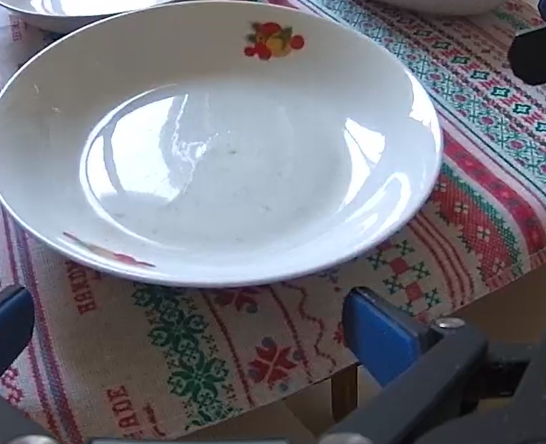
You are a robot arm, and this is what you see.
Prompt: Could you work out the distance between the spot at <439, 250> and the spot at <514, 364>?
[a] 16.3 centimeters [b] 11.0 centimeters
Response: [b]

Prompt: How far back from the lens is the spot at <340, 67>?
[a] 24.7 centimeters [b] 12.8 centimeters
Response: [a]

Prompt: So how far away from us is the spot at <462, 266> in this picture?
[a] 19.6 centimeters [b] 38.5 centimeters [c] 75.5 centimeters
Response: [a]

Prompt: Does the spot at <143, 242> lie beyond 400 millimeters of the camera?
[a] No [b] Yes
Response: [a]

